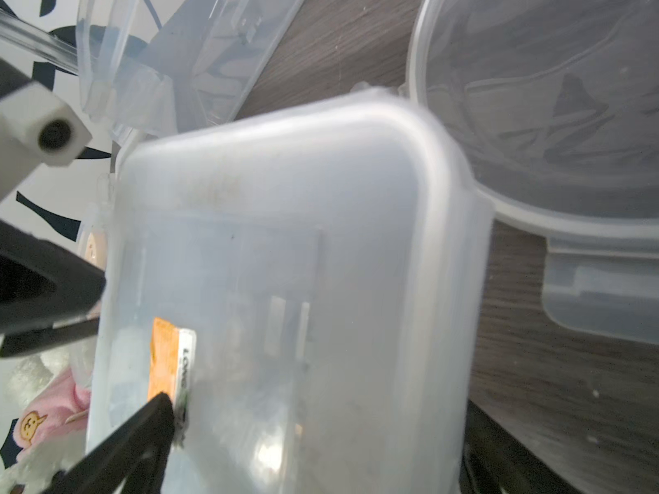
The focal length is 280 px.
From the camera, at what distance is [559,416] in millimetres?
100

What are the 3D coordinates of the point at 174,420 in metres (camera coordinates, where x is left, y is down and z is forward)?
(0.053, 0.055, 0.093)

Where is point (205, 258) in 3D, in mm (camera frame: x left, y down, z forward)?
(42, 4, 93)

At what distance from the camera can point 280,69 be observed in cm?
22.0

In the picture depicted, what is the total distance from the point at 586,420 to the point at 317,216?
112mm

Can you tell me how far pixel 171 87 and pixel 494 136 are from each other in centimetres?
21.3

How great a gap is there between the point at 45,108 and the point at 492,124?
0.217 meters

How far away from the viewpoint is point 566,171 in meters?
0.104

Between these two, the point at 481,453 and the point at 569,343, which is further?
the point at 569,343

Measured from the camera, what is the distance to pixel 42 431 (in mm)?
313

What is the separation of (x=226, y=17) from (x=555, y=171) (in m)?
0.210

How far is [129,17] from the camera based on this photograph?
0.156 metres

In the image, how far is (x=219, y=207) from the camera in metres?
0.090

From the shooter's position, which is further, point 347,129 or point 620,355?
point 620,355

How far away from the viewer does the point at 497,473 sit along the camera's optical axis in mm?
69

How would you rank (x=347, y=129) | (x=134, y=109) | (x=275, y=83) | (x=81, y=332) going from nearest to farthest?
1. (x=347, y=129)
2. (x=81, y=332)
3. (x=134, y=109)
4. (x=275, y=83)

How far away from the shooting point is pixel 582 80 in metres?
0.103
